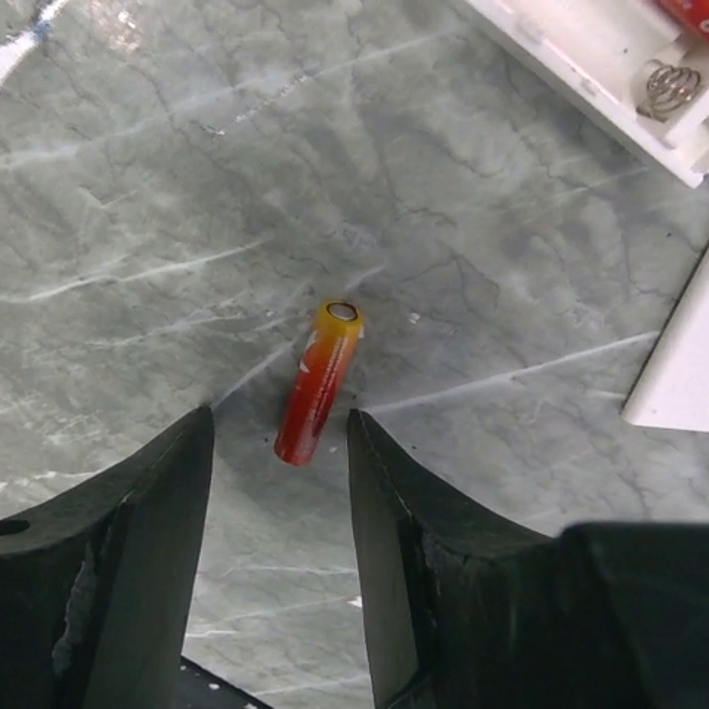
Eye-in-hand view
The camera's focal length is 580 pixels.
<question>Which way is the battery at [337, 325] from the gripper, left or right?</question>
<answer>right</answer>
